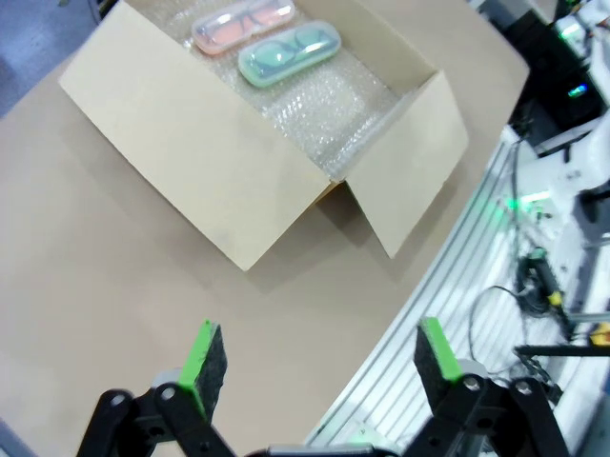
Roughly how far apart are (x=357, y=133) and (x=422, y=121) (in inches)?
3.95

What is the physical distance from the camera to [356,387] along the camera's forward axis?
1.854ft

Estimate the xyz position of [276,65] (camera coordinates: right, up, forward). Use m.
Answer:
(-0.037, 0.225, 0.424)

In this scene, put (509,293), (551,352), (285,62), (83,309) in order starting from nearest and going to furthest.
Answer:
(83,309), (285,62), (551,352), (509,293)

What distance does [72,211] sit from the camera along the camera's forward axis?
34.9 cm

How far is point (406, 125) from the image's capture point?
37.9 centimetres

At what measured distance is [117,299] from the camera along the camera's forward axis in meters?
0.351

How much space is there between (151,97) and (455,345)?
678 millimetres

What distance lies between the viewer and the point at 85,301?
0.338 m

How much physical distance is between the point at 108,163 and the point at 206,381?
36.1 centimetres

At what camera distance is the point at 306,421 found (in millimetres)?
388

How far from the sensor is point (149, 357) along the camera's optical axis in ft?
1.147

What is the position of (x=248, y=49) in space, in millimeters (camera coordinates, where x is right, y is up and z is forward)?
(-77, 253, 422)

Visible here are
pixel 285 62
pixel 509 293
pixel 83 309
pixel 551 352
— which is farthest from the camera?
pixel 509 293

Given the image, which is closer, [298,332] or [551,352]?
[298,332]

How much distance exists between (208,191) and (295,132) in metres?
0.158

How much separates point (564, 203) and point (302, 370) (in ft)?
2.467

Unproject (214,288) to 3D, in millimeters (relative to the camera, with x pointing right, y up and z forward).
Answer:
(-103, -63, 387)

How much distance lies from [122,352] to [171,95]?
290mm

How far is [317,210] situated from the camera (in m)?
0.441

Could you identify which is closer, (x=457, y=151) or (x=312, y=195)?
(x=312, y=195)

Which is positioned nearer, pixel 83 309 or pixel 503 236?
pixel 83 309

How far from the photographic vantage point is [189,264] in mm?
382
